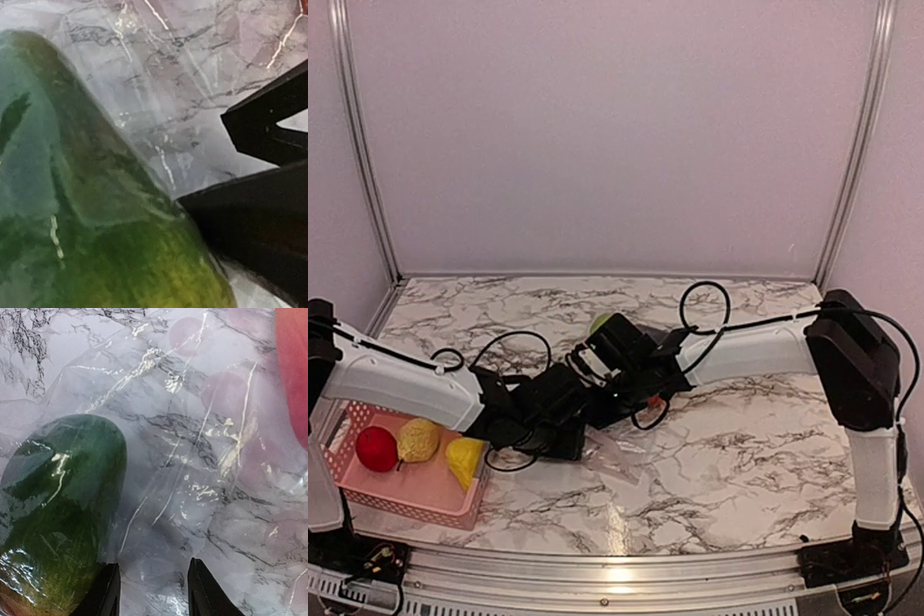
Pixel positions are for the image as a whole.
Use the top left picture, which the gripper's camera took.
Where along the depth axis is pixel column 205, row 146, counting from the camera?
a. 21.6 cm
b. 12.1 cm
b.
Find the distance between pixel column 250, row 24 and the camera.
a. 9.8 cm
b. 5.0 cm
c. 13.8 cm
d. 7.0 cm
c.
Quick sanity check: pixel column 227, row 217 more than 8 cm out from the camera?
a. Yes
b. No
b.
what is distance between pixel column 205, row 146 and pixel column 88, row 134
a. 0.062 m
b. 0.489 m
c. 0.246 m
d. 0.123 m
a.
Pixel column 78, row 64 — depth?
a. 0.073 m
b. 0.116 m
b.
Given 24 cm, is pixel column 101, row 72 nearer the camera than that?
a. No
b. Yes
b.
